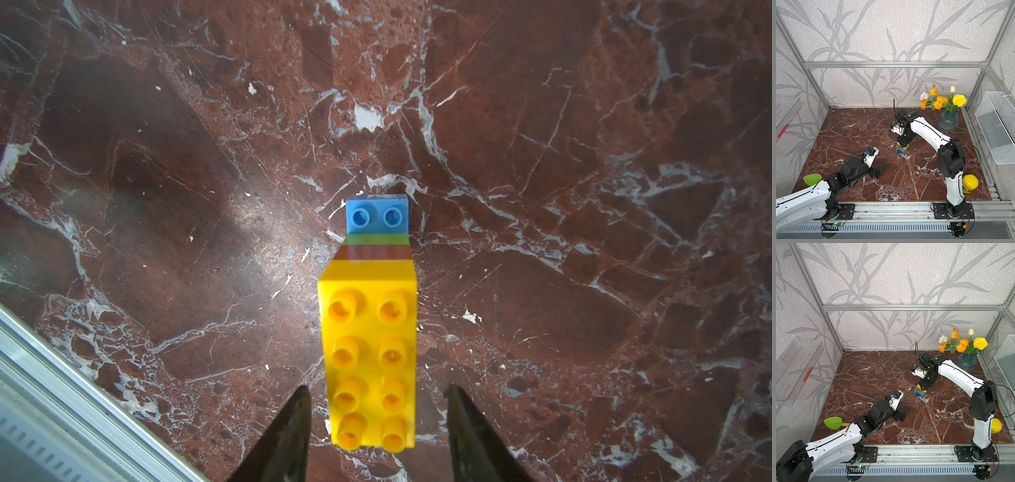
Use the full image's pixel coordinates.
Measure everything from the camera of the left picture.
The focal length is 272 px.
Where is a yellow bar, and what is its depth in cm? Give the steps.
Location: (370, 346)
Edges: (324, 355), (415, 355)
Apparent size = 415 − 324 = 91 px
Real size ≈ 3.0 cm
Depth = focal length × real size / apparent size = 272 × 3.0 / 91 = 9.0 cm
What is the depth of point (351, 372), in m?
0.092
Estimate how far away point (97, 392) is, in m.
0.257
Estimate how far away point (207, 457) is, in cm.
27.2
